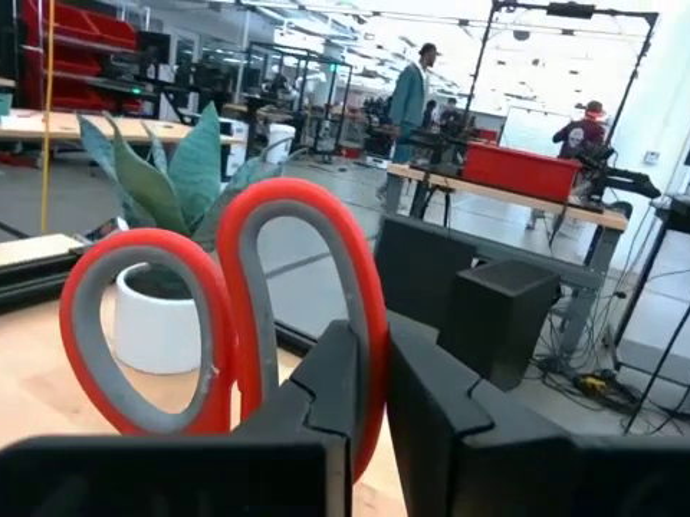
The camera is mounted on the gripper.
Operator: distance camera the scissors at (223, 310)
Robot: Around 0.10 m.
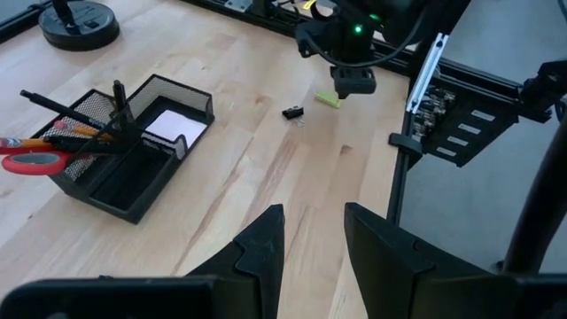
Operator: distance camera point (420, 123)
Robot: Around 0.71 m.
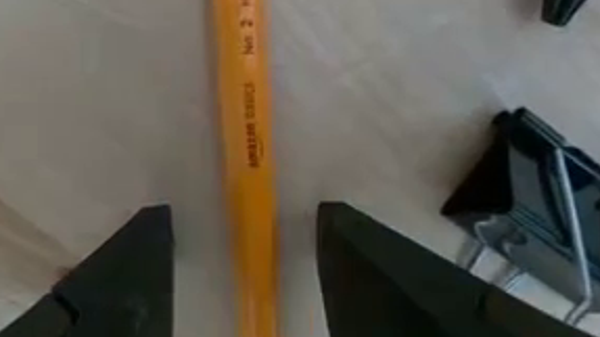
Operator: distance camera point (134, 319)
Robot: Around 0.07 m.
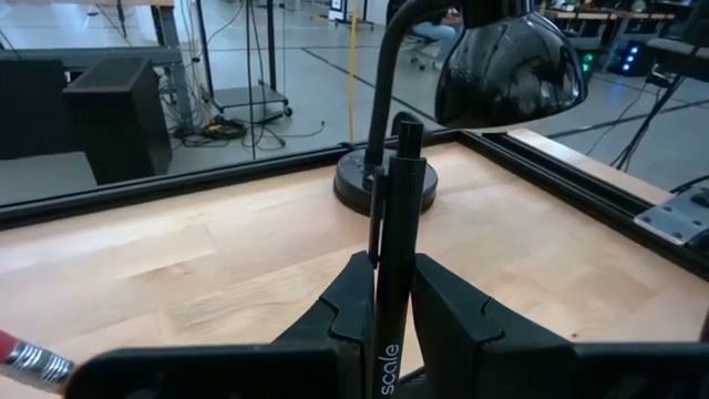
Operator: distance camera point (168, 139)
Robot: Around 2.21 m.
